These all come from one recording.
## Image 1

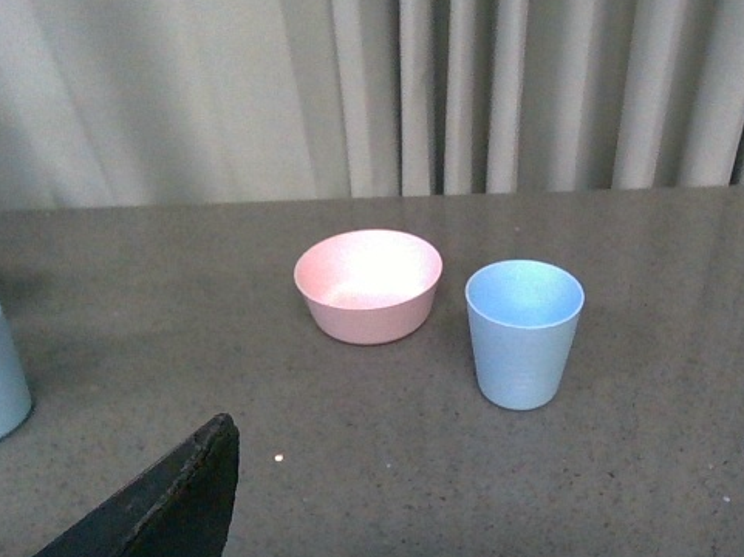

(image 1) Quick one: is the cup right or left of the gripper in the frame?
right
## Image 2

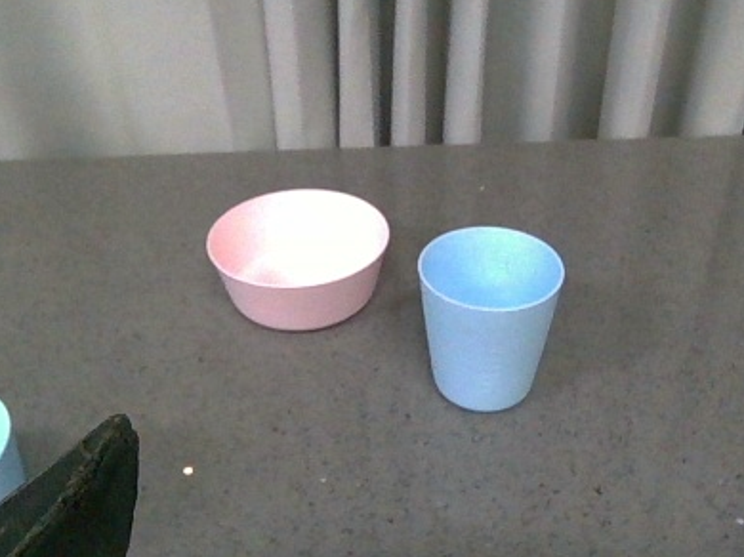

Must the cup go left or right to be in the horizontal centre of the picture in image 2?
left
